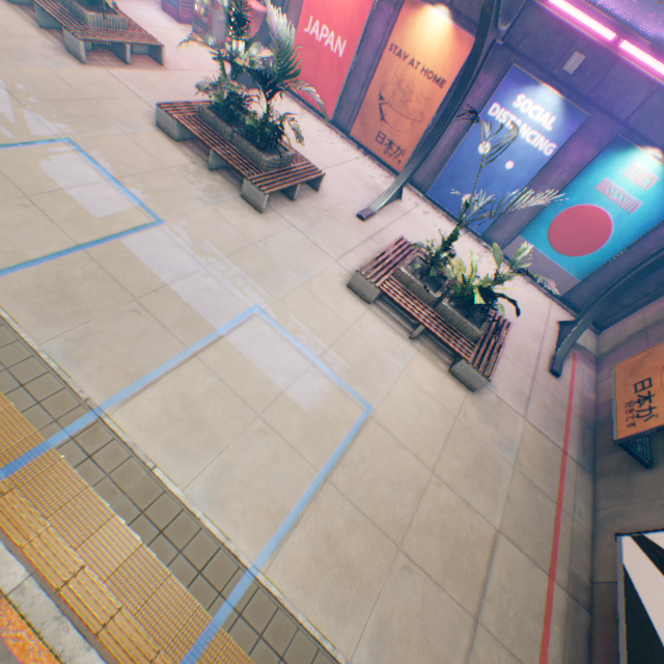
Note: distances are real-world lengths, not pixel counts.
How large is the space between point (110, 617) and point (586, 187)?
14190 millimetres

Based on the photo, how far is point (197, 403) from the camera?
5.25 meters

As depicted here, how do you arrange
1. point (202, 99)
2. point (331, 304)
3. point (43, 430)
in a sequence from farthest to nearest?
point (202, 99)
point (331, 304)
point (43, 430)

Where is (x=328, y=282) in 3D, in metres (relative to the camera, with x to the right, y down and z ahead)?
(-0.09, -1.20, 8.09)

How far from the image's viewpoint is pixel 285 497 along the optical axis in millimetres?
4945

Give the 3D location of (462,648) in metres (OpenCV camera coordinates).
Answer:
(1.84, 4.48, 4.69)

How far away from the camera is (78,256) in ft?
19.4

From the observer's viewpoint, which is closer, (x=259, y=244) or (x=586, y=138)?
(x=259, y=244)

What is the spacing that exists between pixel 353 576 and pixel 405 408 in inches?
120

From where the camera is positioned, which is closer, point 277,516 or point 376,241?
point 277,516

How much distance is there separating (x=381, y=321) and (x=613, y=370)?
604cm

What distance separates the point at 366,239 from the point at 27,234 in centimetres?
762

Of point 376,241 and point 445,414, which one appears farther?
point 376,241

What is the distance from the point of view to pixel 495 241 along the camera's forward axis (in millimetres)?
12398

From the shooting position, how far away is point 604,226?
1034 centimetres

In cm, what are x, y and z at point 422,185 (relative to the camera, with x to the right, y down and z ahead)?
(350, -566, 1280)

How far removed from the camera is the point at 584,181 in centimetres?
1005

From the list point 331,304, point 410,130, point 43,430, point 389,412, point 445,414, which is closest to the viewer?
point 43,430

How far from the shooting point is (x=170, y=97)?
10.3 meters

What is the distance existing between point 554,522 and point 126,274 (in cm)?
949

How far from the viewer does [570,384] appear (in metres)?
9.55

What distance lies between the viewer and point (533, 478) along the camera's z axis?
6.99 metres

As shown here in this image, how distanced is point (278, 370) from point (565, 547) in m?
6.41
